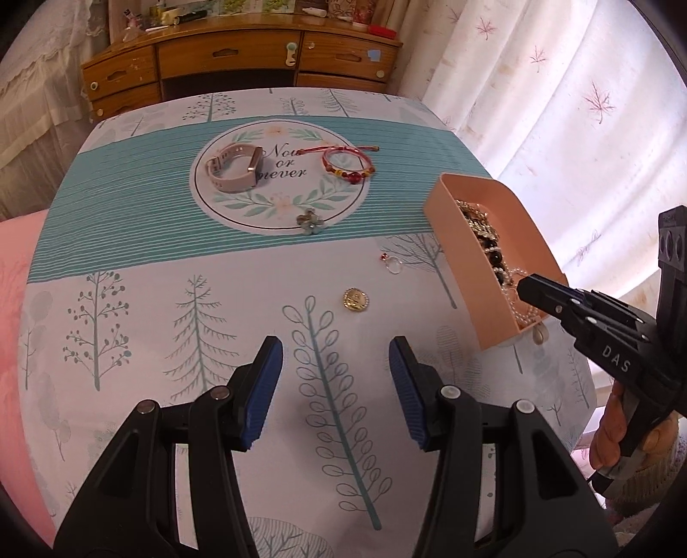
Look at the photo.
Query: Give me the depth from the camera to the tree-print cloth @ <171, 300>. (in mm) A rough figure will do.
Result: 179
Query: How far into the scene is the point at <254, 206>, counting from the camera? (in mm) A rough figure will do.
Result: 240
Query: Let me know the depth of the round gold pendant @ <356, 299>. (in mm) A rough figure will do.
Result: 208
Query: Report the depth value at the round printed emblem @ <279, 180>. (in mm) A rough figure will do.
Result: 263
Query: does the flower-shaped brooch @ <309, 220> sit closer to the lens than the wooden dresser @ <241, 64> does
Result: yes
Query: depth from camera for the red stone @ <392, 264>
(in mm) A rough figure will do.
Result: 236
